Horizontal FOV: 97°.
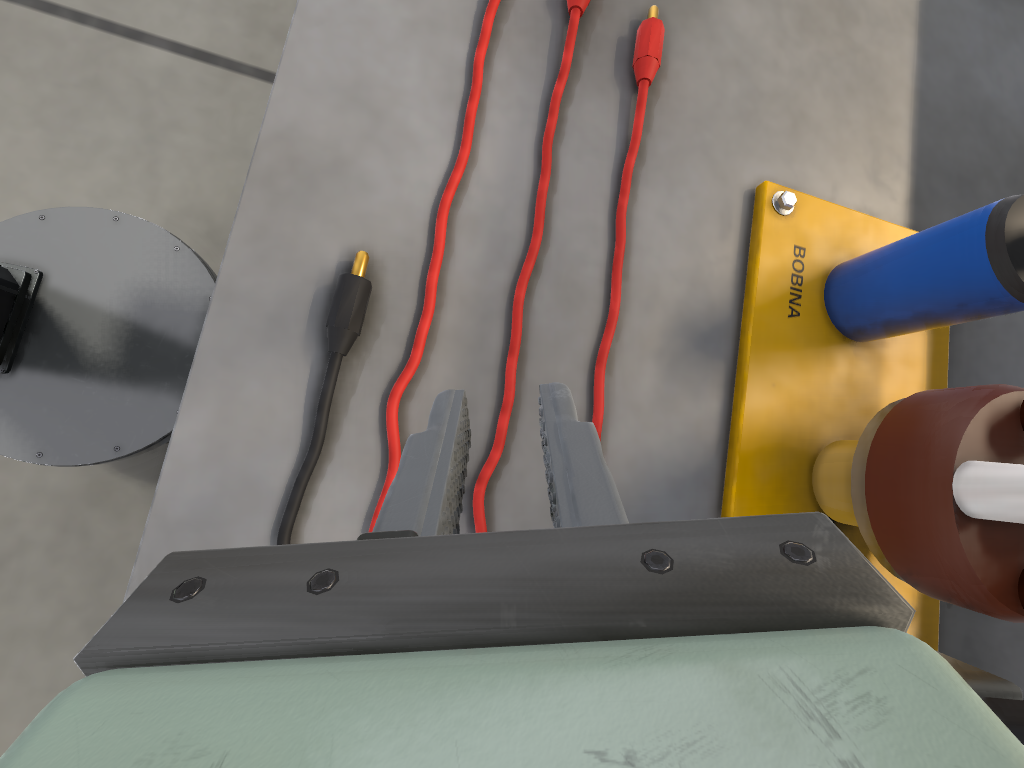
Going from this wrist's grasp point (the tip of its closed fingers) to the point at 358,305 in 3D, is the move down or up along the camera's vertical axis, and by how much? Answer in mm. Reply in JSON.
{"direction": "up", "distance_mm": 49}

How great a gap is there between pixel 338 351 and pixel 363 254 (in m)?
0.05

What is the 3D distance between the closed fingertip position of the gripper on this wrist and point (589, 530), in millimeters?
92

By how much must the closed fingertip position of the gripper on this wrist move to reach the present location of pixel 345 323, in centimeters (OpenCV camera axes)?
(-7.9, -4.0, 6.0)

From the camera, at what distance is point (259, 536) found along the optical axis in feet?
0.72

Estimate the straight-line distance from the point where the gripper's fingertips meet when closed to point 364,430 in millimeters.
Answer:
104

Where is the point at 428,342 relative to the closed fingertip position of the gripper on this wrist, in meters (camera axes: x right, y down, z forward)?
(-0.043, -0.032, 0.084)

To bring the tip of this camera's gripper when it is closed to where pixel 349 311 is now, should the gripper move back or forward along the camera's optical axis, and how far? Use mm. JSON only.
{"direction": "forward", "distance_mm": 61}

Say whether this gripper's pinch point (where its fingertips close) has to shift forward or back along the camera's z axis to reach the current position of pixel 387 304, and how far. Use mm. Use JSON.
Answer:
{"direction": "forward", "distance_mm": 81}

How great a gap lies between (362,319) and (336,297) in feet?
0.05

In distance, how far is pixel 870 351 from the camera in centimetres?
30.0

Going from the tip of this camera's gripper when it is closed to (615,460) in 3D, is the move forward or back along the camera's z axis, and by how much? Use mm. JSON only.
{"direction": "forward", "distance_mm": 100}

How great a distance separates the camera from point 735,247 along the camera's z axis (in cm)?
29.8

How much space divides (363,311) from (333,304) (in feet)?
0.05

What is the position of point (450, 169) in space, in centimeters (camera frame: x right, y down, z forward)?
(-3.5, -12.4, 26.1)

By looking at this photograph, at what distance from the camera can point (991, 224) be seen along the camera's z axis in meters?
0.21

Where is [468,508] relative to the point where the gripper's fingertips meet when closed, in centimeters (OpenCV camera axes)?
(-2.0, 5.7, 7.9)

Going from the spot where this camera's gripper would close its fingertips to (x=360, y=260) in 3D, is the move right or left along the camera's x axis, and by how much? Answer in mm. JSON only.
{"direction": "left", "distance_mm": 75}

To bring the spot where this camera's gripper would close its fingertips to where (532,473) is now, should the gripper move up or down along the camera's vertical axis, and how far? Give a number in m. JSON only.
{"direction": "down", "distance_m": 0.040}

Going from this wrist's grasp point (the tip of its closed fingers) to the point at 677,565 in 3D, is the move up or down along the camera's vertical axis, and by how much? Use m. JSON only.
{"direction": "down", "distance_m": 0.017}
